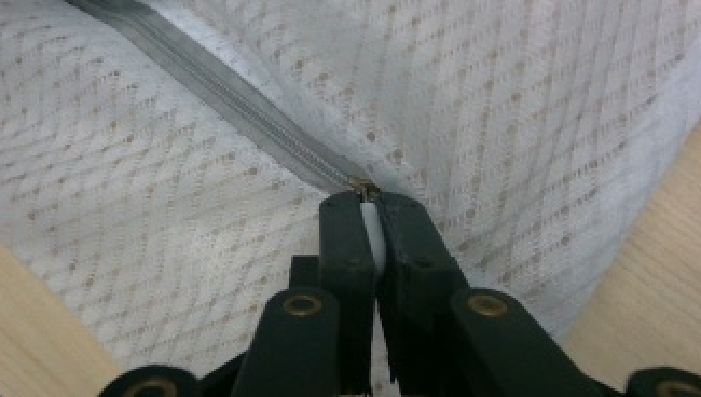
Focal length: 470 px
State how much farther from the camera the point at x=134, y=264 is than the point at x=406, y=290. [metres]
0.043 m
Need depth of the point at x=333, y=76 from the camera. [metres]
0.128 m
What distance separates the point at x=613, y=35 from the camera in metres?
0.125 m
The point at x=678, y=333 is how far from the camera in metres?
0.116 m
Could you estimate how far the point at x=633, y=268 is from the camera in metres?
0.119 m
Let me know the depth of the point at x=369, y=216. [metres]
0.094 m
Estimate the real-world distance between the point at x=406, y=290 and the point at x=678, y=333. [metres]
0.084 m
